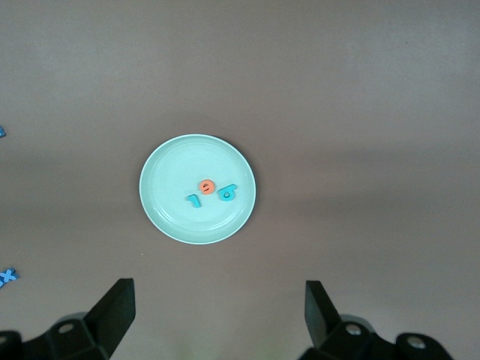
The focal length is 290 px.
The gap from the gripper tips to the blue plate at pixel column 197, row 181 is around 36.1 centimeters.
